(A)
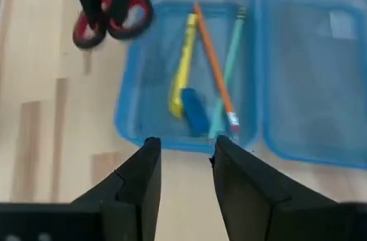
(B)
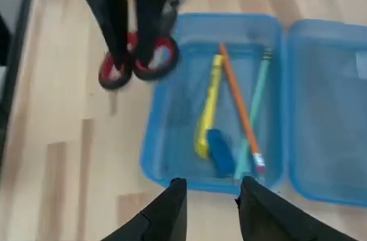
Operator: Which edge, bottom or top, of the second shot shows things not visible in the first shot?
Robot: top
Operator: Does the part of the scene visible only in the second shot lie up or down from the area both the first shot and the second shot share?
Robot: up
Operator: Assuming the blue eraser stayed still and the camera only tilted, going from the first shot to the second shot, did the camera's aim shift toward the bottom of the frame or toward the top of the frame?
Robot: toward the top of the frame
